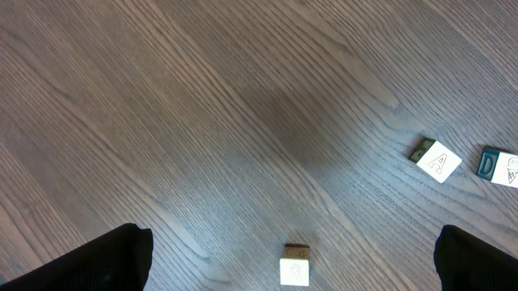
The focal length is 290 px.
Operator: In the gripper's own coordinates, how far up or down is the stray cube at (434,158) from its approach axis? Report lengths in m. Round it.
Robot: In the end effector's frame, the vertical correction needed to align with the stray cube at (434,158) is 0.06 metres down.
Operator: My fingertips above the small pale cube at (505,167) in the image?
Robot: No.
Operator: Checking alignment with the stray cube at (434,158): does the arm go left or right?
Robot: Right, no doubt.
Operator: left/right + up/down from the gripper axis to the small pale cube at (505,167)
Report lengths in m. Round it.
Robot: Move the gripper 0.21 metres right and 0.07 metres down.
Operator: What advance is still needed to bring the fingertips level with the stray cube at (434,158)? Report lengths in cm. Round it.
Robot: Around 17 centimetres forward.
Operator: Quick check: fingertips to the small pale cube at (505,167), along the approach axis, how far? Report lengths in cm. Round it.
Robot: That'd be 16 centimetres.
